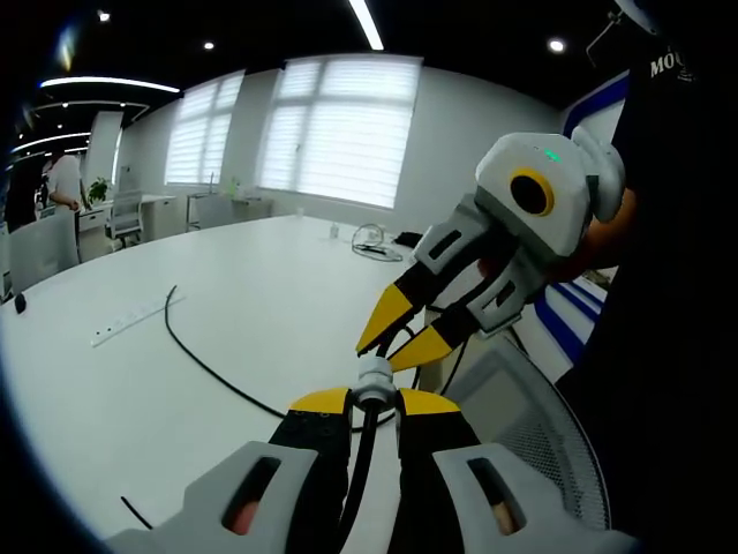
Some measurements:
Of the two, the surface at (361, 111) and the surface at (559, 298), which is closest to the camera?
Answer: surface at (559, 298)
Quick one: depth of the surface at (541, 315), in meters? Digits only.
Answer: 1.87
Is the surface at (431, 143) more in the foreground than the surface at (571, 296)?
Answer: No
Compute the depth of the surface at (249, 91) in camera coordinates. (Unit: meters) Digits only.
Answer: 2.47
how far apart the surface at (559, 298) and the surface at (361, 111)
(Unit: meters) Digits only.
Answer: 2.74
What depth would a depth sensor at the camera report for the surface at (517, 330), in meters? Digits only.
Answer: 2.30
